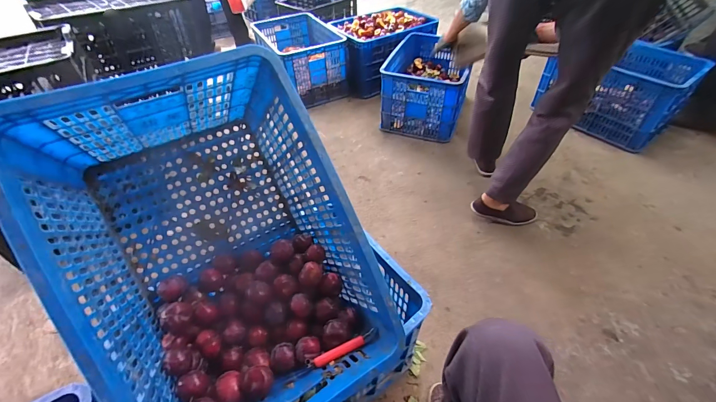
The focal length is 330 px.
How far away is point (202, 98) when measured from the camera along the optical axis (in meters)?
0.547

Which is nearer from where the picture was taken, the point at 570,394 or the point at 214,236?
the point at 214,236

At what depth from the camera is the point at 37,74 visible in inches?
32.69

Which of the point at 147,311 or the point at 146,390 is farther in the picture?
the point at 147,311

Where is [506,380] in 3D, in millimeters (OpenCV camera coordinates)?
(178, 216, 392)

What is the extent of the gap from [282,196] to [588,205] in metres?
1.138

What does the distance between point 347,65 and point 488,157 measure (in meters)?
0.934

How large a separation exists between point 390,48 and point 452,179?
2.634ft

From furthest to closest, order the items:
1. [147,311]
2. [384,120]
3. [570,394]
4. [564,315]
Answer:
[384,120]
[564,315]
[570,394]
[147,311]

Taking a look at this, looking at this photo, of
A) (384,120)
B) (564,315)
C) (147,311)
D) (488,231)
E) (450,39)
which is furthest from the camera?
(384,120)

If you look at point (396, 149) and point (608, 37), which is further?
point (396, 149)

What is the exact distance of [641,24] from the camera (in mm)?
691

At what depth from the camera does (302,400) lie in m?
0.516

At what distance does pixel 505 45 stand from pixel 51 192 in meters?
1.052

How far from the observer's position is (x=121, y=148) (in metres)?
0.607

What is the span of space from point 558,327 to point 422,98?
1.029 meters

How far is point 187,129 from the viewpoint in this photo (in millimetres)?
658

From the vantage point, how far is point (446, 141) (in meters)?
1.525

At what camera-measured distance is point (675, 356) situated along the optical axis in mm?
852

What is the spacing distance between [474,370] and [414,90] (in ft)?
4.174

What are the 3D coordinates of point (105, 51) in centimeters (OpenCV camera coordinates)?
(-92.7, -54.7, 119.8)

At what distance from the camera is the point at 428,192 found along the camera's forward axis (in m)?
1.367

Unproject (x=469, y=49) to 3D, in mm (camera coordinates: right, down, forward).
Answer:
(472, -644, 1384)
